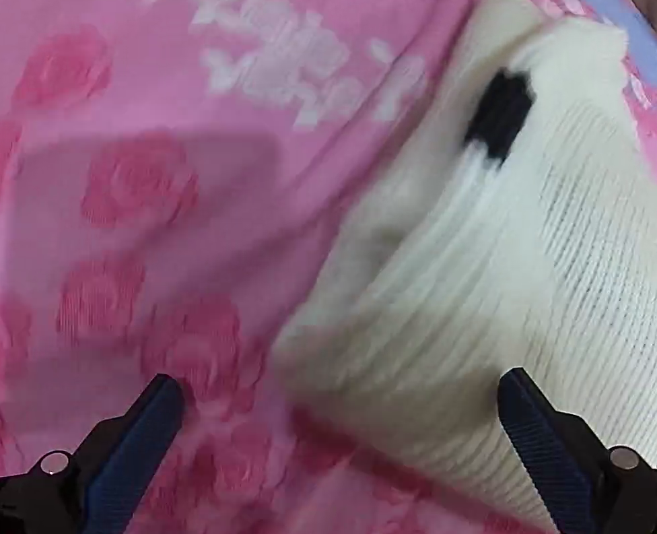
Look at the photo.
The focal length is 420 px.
### which is deeper the point at <555, 6> or the pink rose sheet at <82, 143>
point at <555, 6>

### Does the point at <408, 285> fall at a range of less than 5.2 cm from the camera?
no

### From the camera, how far is the point at <191, 383>, in cm?
11.5

### What's farther from the viewpoint: the point at <528, 356> or the point at <367, 19>?
point at <367, 19>

